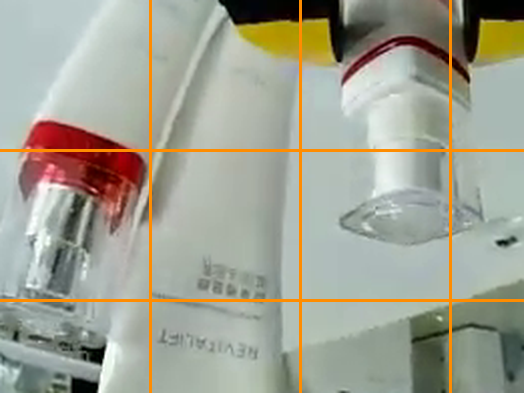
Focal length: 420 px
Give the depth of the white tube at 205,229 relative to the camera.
12.6 centimeters
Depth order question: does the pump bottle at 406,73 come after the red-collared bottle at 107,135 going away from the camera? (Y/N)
N
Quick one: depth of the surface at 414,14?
9.5 centimeters
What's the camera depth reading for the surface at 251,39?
10.2 centimeters
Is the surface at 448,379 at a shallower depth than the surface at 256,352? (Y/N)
N
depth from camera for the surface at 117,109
11.3 centimeters
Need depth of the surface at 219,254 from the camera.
12.6 centimeters
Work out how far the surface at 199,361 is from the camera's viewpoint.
11.4 centimeters
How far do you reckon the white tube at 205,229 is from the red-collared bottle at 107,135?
4.0 centimeters
